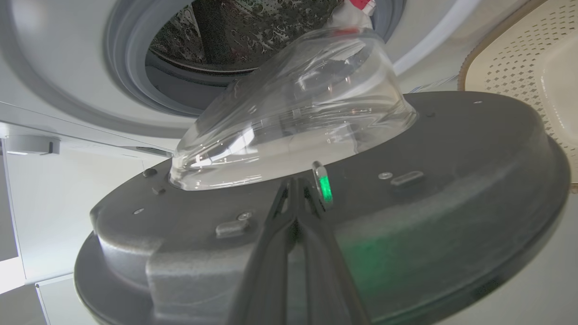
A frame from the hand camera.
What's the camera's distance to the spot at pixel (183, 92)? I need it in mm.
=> 270 millimetres from the camera.
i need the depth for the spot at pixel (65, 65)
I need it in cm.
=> 16.4 centimetres from the camera.
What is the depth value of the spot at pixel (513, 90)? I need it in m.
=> Approximately 0.307 metres.
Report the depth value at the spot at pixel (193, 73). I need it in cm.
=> It's 29.2 centimetres away.
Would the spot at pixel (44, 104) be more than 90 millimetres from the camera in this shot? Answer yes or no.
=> Yes
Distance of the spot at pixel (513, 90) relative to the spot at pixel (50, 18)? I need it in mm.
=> Around 483 millimetres.
